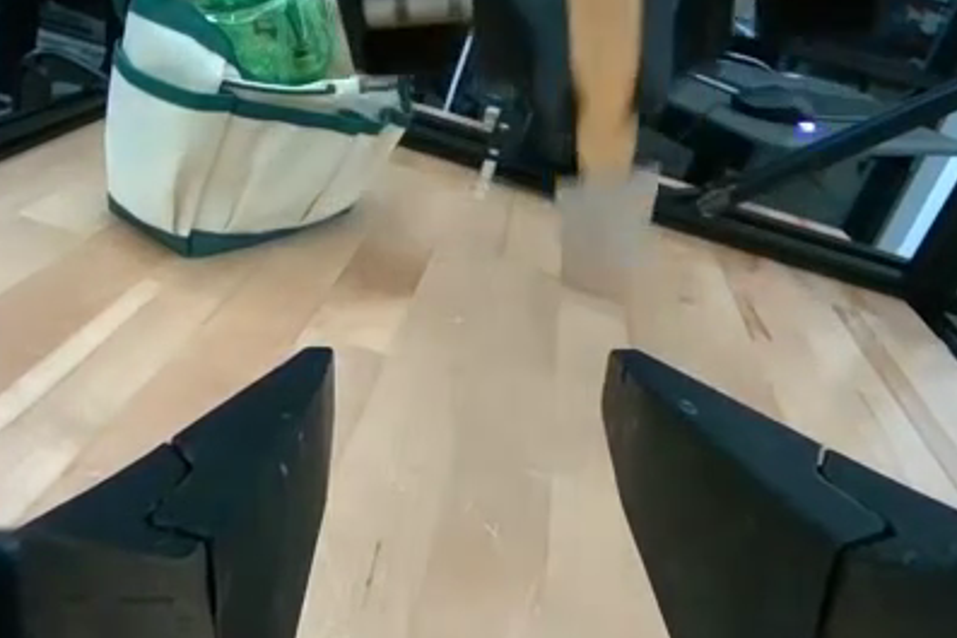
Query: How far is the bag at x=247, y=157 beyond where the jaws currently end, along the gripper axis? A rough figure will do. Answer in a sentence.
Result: The along-axis distance from the fingertips to the bag works out to 34 centimeters.
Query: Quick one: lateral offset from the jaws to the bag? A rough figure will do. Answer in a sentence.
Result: Compared with the fingertips, the bag sits off to the side by 10 centimeters to the left.
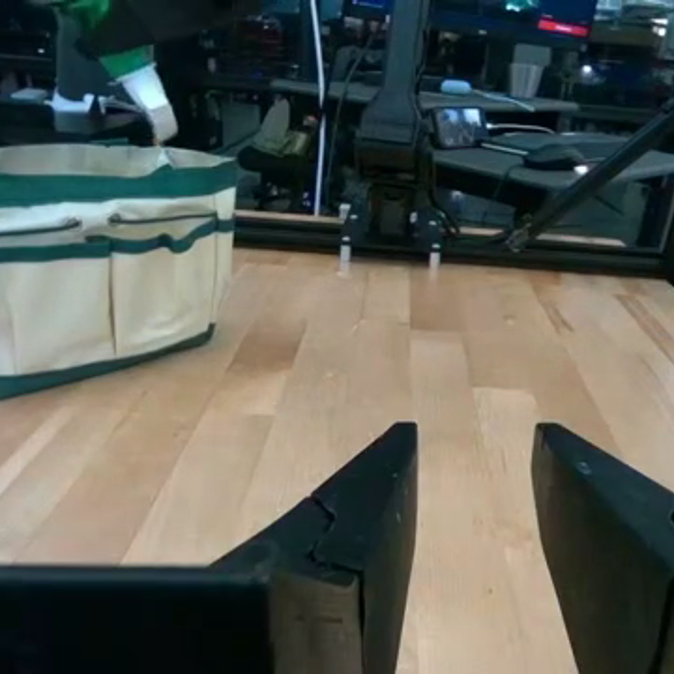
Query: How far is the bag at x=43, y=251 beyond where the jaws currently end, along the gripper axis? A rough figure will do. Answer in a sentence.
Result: The along-axis distance from the fingertips to the bag works out to 28 centimeters.
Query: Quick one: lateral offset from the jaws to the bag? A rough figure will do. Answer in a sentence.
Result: Compared with the fingertips, the bag sits off to the side by 25 centimeters to the left.
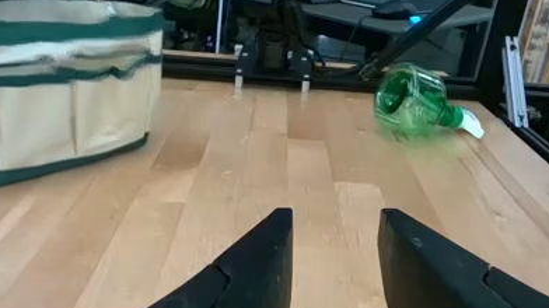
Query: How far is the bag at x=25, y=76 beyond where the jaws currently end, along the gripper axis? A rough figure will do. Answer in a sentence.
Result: The along-axis distance from the fingertips to the bag works out to 29 centimeters.
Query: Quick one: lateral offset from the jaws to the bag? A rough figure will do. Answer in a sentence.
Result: Compared with the fingertips, the bag sits off to the side by 24 centimeters to the left.
